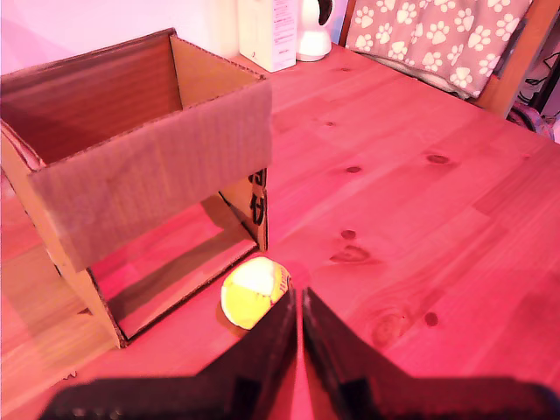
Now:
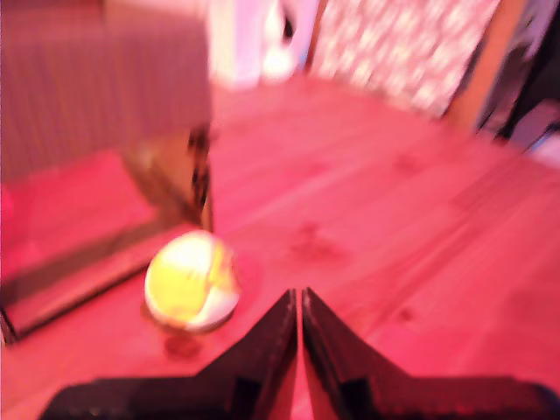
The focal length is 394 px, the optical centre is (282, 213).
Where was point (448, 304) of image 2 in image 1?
[467, 309]
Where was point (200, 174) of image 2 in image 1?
[258, 202]
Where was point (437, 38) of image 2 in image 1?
[477, 17]
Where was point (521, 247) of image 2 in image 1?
[540, 251]
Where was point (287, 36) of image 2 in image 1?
[323, 17]
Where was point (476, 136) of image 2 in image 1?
[510, 122]
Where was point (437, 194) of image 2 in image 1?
[465, 195]
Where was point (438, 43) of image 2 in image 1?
[478, 22]
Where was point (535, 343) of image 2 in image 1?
[539, 346]
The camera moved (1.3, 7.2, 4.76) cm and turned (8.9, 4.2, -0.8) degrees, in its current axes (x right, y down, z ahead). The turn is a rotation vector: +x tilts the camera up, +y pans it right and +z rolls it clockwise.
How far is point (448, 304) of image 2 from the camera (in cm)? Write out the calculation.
In image 1: (467, 309)
Lens distortion: small
Corrected for the turn = (467, 309) rotated by (-8.9, -4.2, 0.8) degrees = (439, 375)
Disparity in y = 375 − 304 = 71 px
Pixels from centre = 375 − 213 = 162 px
Depth = (focal length × move down − pixels from centre × move ahead) / disparity = (394 × 7.2 − 162 × 4.76) / 71 = (2836.8 − 771.12) / 71 = 2065.68 / 71 = 29.1 cm
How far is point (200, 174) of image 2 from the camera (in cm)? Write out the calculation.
In image 1: (258, 202)
Lens distortion: small
Corrected for the turn = (258, 202) rotated by (-8.9, -4.2, 0.8) degrees = (228, 263)
Disparity in y = 263 − 174 = 89 px
Pixels from centre = 263 − 213 = 50 px
Depth = (focal length × move down − pixels from centre × move ahead) / disparity = (394 × 7.2 − 50 × 4.76) / 89 = (2836.8 − 238) / 89 = 2598.8 / 89 = 29.2 cm
